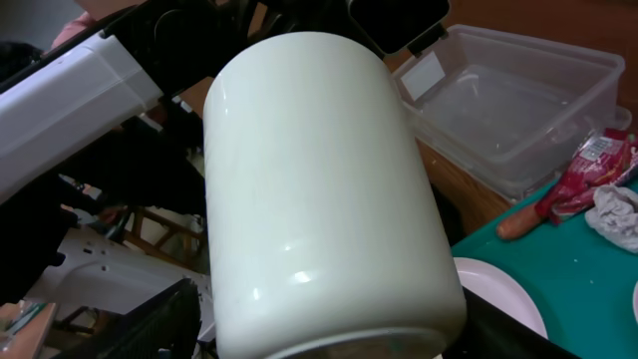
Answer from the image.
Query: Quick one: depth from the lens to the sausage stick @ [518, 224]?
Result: about 15.6 inches
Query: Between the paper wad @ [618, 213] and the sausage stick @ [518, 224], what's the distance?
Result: about 3.7 inches
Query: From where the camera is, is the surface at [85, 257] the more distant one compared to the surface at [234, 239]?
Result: yes
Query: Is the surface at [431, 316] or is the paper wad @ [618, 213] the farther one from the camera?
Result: the paper wad @ [618, 213]
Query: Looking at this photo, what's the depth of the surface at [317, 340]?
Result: about 2.5 inches
